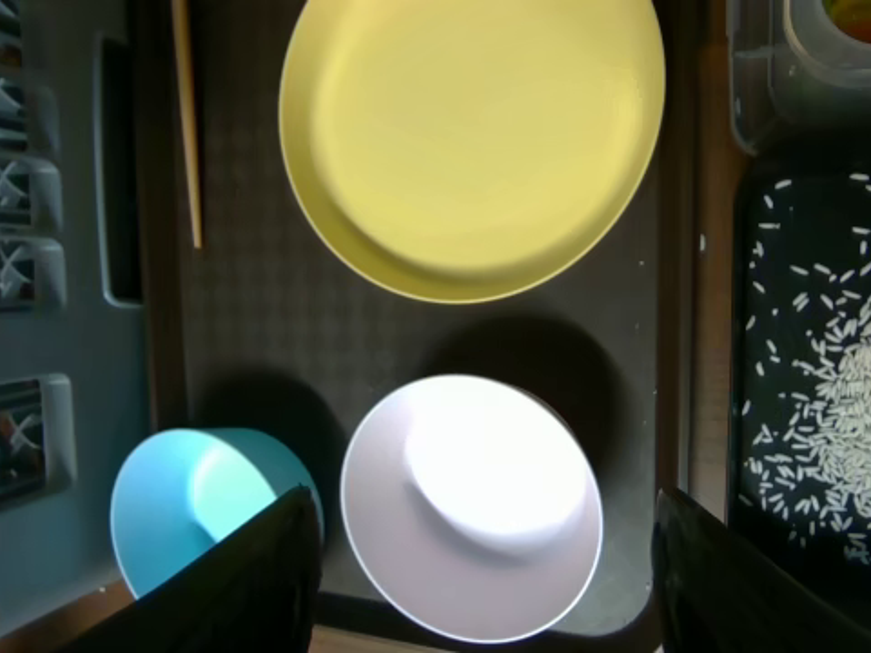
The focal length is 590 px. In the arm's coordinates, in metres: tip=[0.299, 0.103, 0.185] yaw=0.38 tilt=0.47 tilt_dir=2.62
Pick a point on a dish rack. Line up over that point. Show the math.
Dish rack: pixel (22, 305)
Going straight down, the gripper lands at: (602, 374)
Gap right in the picture ≈ -0.273 m
Gap up in the picture ≈ 0.029 m
Picture right, in the arm's axes = (cos(yaw), sin(yaw)) = (cos(0.38), sin(0.38)) = (0.929, 0.371)
Picture up, in the arm's axes = (-sin(yaw), cos(yaw)) = (-0.371, 0.929)
Move = gap right × picture right + gap up × picture up = -0.273 × (0.929, 0.371) + 0.029 × (-0.371, 0.929) = (-0.264, -0.074) m
Target = tip + move = (0.299, 0.103) + (-0.264, -0.074) = (0.035, 0.029) m
Distance to move = √((-0.264)² + (-0.074)²) = 0.274 m
Lined up already (within 0.02 m)? 0.274 ≥ 0.02, so no
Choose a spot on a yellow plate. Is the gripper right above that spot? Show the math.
Yellow plate: pixel (470, 107)
Going straight down, the gripper lands at: (602, 374)
Gap right in the picture ≈ -0.065 m
Gap up in the picture ≈ 0.127 m
Picture right, in the arm's axes = (cos(yaw), sin(yaw)) = (cos(0.38), sin(0.38)) = (0.929, 0.371)
Picture up, in the arm's axes = (-sin(yaw), cos(yaw)) = (-0.371, 0.929)
Move = gap right × picture right + gap up × picture up = -0.065 × (0.929, 0.371) + 0.127 × (-0.371, 0.929) = (-0.108, 0.094) m
Target = tip + move = (0.299, 0.103) + (-0.108, 0.094) = (0.191, 0.197) m
Distance to move = √((-0.108)² + 0.094²) = 0.143 m
Lined up (within 0.02 m)? 0.143 ≥ 0.02, so no
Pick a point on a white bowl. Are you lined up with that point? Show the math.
White bowl: pixel (470, 499)
Going straight down, the gripper lands at: (602, 374)
Gap right in the picture ≈ -0.064 m
Gap up in the picture ≈ -0.068 m
Picture right, in the arm's axes = (cos(yaw), sin(yaw)) = (cos(0.38), sin(0.38)) = (0.929, 0.371)
Picture up, in the arm's axes = (-sin(yaw), cos(yaw)) = (-0.371, 0.929)
Move = gap right × picture right + gap up × picture up = -0.064 × (0.929, 0.371) + (-0.068) × (-0.371, 0.929) = (-0.034, -0.087) m
Target = tip + move = (0.299, 0.103) + (-0.034, -0.087) = (0.265, 0.016) m
Distance to move = √((-0.034)² + (-0.087)²) = 0.093 m
Lined up (within 0.02 m)? 0.093 ≥ 0.02, so no
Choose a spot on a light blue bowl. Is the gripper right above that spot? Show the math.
Light blue bowl: pixel (200, 481)
Going straight down, the gripper lands at: (602, 374)
Gap right in the picture ≈ -0.234 m
Gap up in the picture ≈ -0.078 m
Picture right, in the arm's axes = (cos(yaw), sin(yaw)) = (cos(0.38), sin(0.38)) = (0.929, 0.371)
Picture up, in the arm's axes = (-sin(yaw), cos(yaw)) = (-0.371, 0.929)
Move = gap right × picture right + gap up × picture up = -0.234 × (0.929, 0.371) + (-0.078) × (-0.371, 0.929) = (-0.188, -0.159) m
Target = tip + move = (0.299, 0.103) + (-0.188, -0.159) = (0.111, -0.056) m
Distance to move = √((-0.188)² + (-0.159)²) = 0.246 m
Lined up (within 0.02 m)? 0.246 ≥ 0.02, so no
